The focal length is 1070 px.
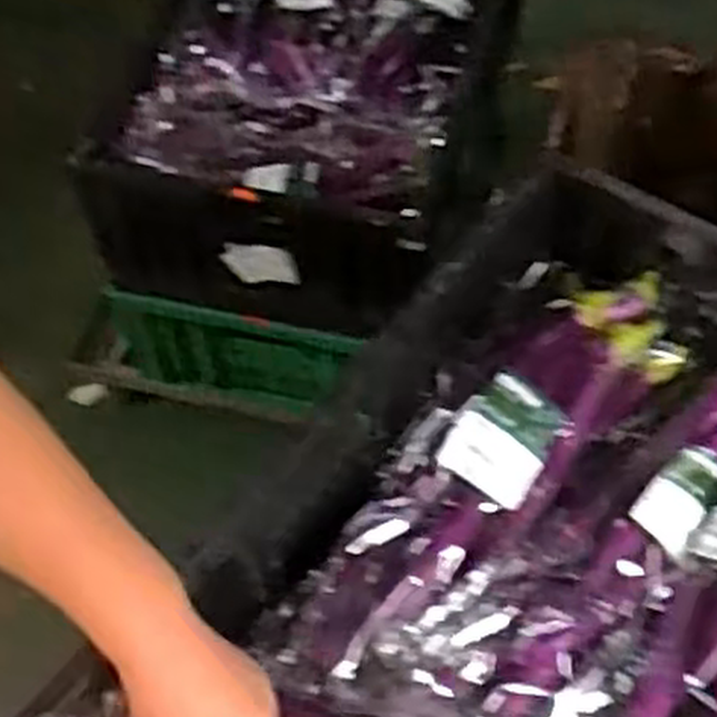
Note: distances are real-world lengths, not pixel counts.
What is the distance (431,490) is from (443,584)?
6.6cm

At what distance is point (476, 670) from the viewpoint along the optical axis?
24.38 inches

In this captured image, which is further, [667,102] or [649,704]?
[667,102]

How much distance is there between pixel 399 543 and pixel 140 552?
8.01 inches

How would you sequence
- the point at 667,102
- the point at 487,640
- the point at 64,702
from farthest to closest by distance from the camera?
the point at 667,102, the point at 487,640, the point at 64,702

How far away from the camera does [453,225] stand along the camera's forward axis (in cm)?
116.1

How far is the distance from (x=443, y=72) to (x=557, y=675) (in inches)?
36.10

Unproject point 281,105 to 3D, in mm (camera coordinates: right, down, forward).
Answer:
(-92, -309, 1324)

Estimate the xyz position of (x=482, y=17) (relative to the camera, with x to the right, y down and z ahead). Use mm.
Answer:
(163, -444, 1393)

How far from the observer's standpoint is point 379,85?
1320mm

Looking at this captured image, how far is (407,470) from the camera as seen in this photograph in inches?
28.41

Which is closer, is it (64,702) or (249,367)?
(64,702)

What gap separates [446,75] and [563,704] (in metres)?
0.937

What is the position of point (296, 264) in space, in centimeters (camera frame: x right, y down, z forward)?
(-7.1, -11.0, 126.6)

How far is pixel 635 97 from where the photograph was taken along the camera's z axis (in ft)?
5.426

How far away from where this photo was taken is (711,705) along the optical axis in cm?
58.7

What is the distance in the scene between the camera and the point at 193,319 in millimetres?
1421

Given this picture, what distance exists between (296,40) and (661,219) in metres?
0.708

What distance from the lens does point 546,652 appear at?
63.4 centimetres

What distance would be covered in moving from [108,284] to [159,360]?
16.7cm

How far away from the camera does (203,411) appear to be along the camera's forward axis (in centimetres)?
159.5

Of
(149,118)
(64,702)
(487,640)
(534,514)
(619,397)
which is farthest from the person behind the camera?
(149,118)

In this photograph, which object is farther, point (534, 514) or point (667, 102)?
point (667, 102)
